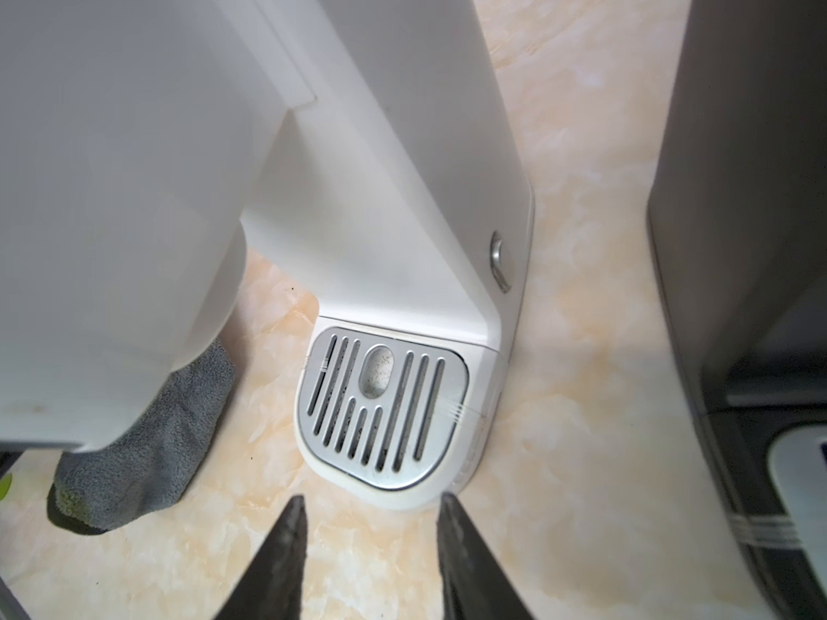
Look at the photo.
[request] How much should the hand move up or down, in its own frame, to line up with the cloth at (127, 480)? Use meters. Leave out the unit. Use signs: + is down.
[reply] 0.125
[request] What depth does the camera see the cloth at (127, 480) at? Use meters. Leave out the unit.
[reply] 0.256
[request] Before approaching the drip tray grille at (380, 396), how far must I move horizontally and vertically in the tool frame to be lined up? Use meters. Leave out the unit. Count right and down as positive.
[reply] (0.004, 0.036)
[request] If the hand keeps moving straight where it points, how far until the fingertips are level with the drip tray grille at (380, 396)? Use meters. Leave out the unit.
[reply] 0.092
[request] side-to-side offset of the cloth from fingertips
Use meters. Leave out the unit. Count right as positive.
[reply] -0.172
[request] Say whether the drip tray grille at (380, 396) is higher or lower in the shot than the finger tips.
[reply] higher
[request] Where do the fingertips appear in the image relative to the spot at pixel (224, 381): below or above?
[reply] below
